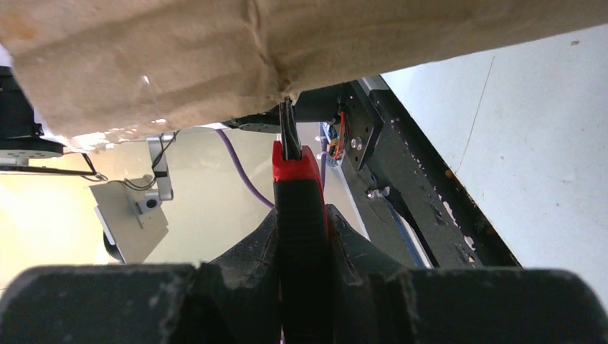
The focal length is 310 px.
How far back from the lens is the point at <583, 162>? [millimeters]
133

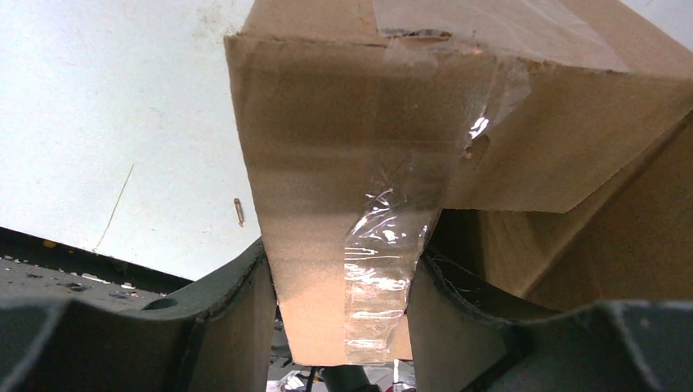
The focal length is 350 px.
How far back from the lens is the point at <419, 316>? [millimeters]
107

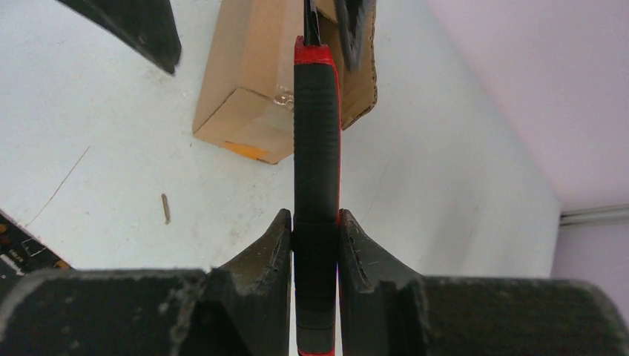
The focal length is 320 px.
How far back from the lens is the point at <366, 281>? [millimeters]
71

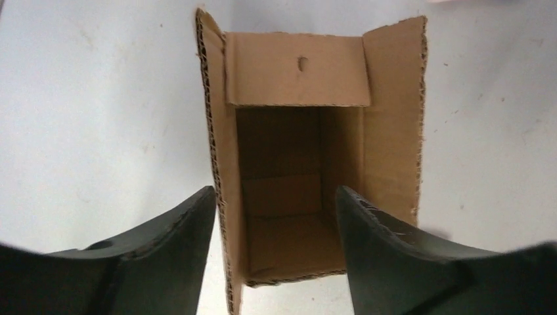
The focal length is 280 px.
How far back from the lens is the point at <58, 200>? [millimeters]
315

